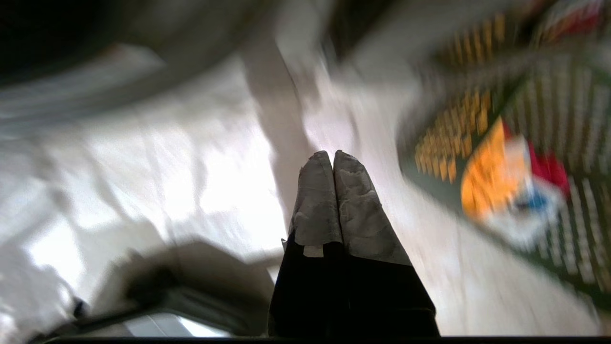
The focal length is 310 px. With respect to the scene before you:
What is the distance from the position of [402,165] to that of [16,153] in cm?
83.7

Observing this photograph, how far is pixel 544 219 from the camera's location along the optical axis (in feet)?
2.094

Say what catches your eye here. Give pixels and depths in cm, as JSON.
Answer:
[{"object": "clothes", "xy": [505, 187], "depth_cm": 60.6}, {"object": "laundry basket", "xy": [548, 143], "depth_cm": 62.5}]

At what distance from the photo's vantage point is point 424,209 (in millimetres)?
732

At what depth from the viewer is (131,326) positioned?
1.615ft

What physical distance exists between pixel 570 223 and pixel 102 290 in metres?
1.019

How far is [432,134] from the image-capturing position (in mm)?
593

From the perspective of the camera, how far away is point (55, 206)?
2.229ft

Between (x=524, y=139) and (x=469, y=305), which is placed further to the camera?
(x=469, y=305)

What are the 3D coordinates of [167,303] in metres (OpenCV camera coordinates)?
(-0.232, 0.216, 0.521)

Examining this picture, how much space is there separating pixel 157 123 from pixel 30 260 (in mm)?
420

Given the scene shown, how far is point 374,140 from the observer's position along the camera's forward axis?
711mm

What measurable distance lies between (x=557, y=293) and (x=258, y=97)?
0.893 meters

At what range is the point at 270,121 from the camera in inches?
27.25

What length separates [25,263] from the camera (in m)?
0.686

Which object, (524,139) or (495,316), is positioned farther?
(495,316)

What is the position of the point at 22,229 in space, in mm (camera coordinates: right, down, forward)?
(-622, 120, 679)
